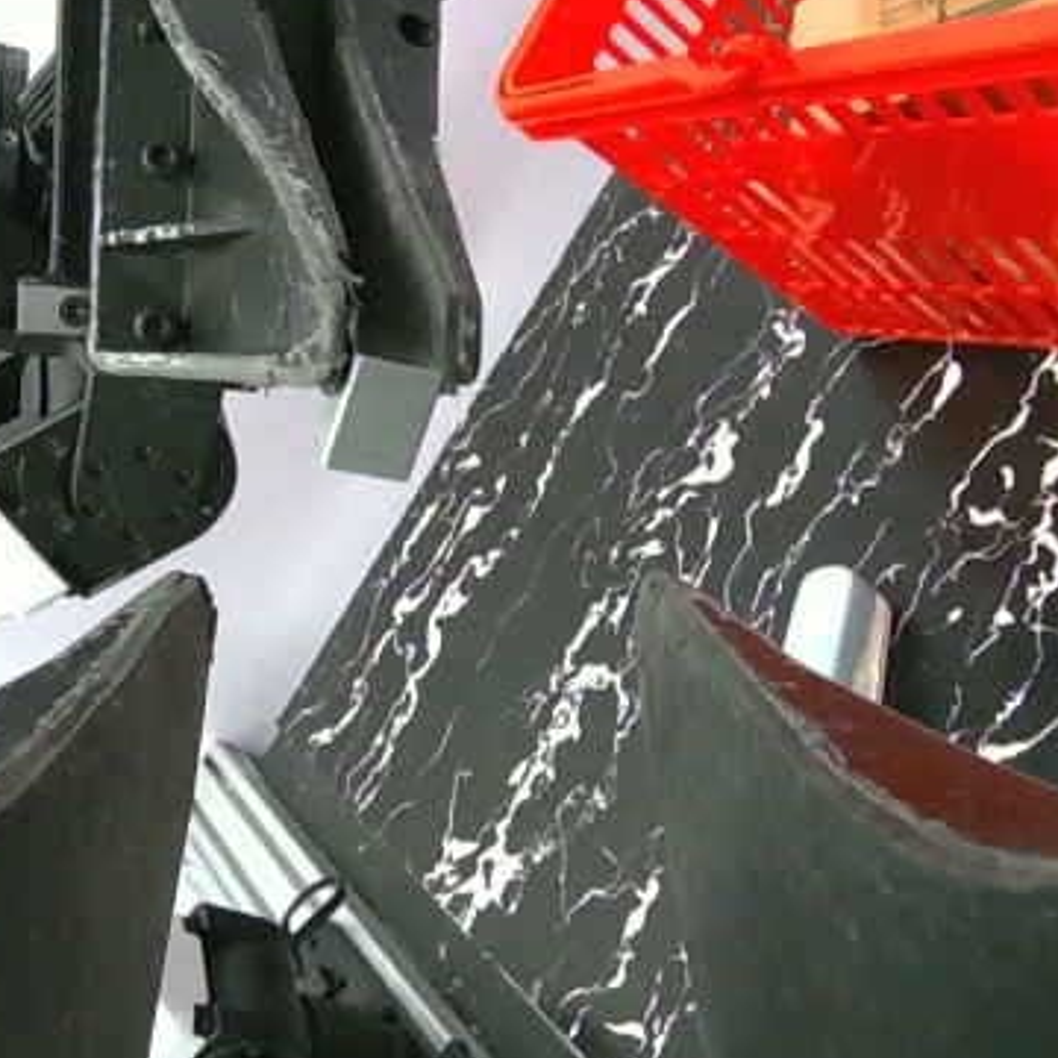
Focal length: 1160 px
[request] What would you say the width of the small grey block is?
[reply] 1.2 cm
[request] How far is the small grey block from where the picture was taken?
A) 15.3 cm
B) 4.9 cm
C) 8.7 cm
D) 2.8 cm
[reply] A)
